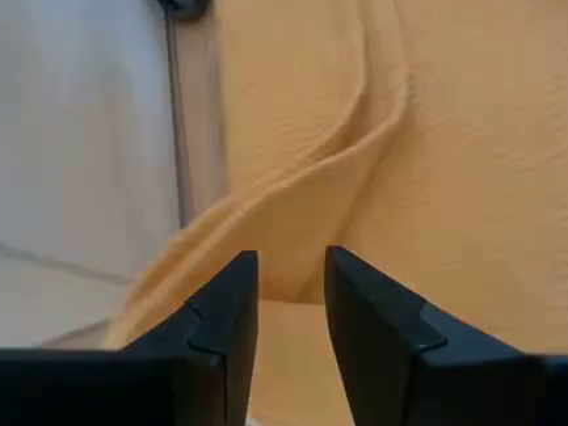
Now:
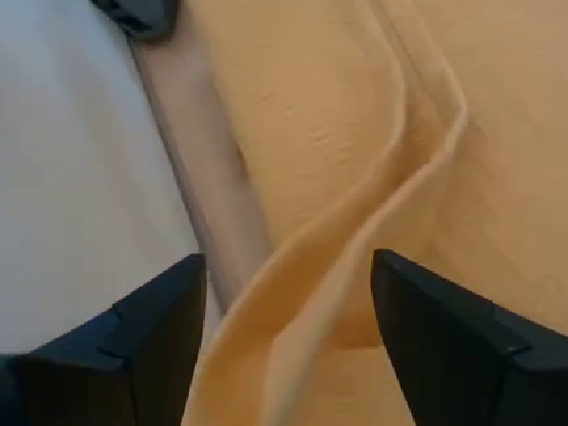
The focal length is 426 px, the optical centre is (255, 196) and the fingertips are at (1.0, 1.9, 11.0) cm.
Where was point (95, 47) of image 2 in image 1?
[127, 21]
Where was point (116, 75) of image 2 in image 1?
[141, 46]
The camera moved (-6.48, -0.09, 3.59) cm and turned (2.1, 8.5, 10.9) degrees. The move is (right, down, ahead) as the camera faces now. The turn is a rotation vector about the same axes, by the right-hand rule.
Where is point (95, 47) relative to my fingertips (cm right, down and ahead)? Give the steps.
Same point in image 1: (127, 21)
Lens distortion: small
With the camera's turn undone = (127, 21) rotated by (-2.1, -8.5, -10.9) degrees = (25, 63)
Parallax in x = 25 - 95 = -70 px
Pixels from centre = 25 - 255 = -230 px
Depth = (focal length × move right - pixels from centre × move ahead) / parallax = (426 × (-6.48) - (-230) × 3.59) / (-70) = (-2760.48 - (-825.7)) / (-70) = -1934.78 / (-70) = 27.6 cm
Right of the camera = (x - centre x) × depth / focal length = (95 - 255) × 27.6 / 426 = -10.4 cm
Down from the camera = (y - centre y) × depth / focal length = (47 - 196) × 27.6 / 426 = -9.7 cm
Offset = (right, down, depth) - fingertips = (-10.4, -9.7, 27.6) - (1.0, 1.9, 11.0) = (-11.4, -11.6, 16.6) cm
Between the fingers? no
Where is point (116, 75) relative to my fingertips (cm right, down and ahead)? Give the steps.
Same point in image 1: (141, 46)
Lens distortion: small
With the camera's turn undone = (141, 46) rotated by (-2.1, -8.5, -10.9) degrees = (45, 87)
Parallax in x = 45 - 116 = -71 px
Pixels from centre = 45 - 255 = -210 px
Depth = (focal length × move right - pixels from centre × move ahead) / parallax = (426 × (-6.48) - (-210) × 3.59) / (-71) = (-2760.48 - (-753.9)) / (-71) = -2006.58 / (-71) = 28.3 cm
Right of the camera = (x - centre x) × depth / focal length = (116 - 255) × 28.3 / 426 = -9.2 cm
Down from the camera = (y - centre y) × depth / focal length = (75 - 196) × 28.3 / 426 = -8.0 cm
Offset = (right, down, depth) - fingertips = (-9.2, -8.0, 28.3) - (1.0, 1.9, 11.0) = (-10.2, -9.9, 17.3) cm
Between the fingers? no
